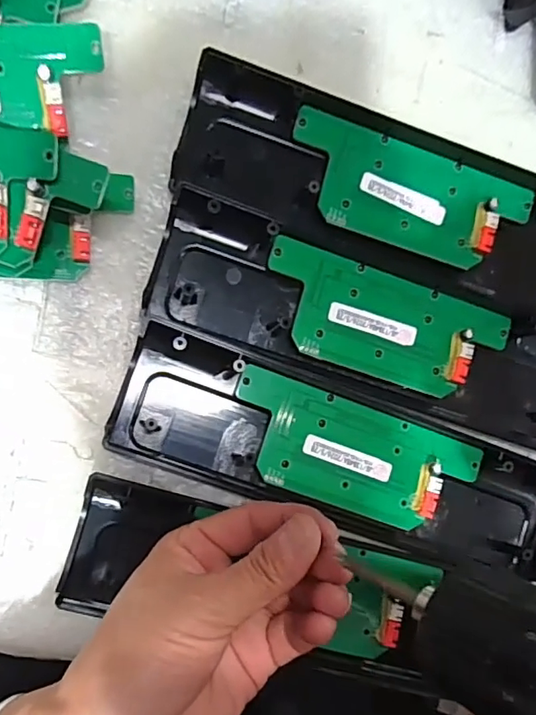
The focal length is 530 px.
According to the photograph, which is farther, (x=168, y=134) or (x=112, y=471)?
(x=168, y=134)

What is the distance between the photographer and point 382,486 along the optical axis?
0.277 m

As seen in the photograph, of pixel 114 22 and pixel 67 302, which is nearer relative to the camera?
pixel 67 302

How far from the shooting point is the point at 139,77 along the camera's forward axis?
292 mm

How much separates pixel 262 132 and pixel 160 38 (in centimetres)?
7.0

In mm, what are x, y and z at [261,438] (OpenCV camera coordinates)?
(-4, 44, 273)

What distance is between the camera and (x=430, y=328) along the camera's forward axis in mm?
298

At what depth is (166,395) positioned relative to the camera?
26.9 centimetres

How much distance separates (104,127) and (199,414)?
15.4 centimetres

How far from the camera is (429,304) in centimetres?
30.0

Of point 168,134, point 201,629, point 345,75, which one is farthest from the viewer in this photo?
point 345,75

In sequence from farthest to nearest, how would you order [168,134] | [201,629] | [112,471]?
[168,134] → [112,471] → [201,629]

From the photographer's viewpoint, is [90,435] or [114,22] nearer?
[90,435]

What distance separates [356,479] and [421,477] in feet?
0.118

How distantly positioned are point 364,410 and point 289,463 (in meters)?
0.050

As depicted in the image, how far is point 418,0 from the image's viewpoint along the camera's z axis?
1.094 feet

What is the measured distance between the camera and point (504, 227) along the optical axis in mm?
321

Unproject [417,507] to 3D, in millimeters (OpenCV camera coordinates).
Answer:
(79, 81, 278)

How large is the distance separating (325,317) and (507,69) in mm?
188

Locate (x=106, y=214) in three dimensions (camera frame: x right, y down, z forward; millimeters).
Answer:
(-82, -69, 275)

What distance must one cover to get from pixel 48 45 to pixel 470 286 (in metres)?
0.242

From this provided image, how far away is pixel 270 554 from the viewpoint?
0.181m

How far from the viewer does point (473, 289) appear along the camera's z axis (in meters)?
0.311
